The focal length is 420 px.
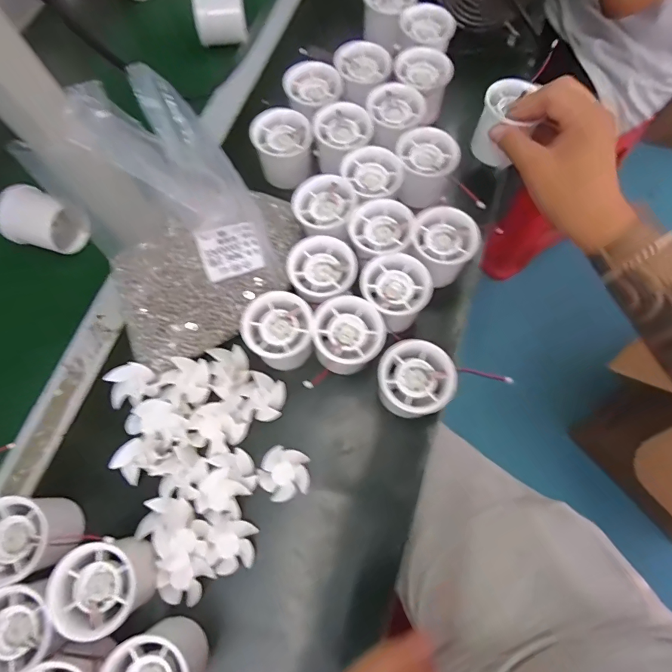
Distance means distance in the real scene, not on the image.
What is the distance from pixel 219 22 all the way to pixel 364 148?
25.6 centimetres

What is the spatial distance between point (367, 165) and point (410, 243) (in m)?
0.095

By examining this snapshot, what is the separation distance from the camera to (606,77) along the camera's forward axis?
2.287 feet

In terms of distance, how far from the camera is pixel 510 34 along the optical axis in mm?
498

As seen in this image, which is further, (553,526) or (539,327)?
(539,327)

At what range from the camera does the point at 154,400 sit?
1.145ft

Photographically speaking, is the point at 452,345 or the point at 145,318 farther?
the point at 452,345

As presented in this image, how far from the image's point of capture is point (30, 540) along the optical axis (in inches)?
11.59

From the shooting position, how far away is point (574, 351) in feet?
3.717

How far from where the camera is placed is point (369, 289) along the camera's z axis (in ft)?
1.161

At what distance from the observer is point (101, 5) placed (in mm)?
571

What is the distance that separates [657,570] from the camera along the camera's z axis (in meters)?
1.047

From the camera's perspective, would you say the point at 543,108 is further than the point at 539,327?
No

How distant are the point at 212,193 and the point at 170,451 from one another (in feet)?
0.680

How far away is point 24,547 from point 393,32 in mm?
584

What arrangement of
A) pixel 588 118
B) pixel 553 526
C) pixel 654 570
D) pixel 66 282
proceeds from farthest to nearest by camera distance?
pixel 654 570 > pixel 66 282 > pixel 553 526 > pixel 588 118

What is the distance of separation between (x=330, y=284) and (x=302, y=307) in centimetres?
3.3

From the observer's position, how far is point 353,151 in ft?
1.294

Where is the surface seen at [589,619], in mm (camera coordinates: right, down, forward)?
(229, 256, 376)

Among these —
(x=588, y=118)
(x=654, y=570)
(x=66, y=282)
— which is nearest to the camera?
(x=588, y=118)

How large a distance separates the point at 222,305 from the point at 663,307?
35.8 centimetres

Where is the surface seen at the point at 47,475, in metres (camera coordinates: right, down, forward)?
(-0.240, 0.116, 0.346)

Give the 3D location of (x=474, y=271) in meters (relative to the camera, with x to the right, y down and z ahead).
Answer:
(0.411, -0.191, 1.237)
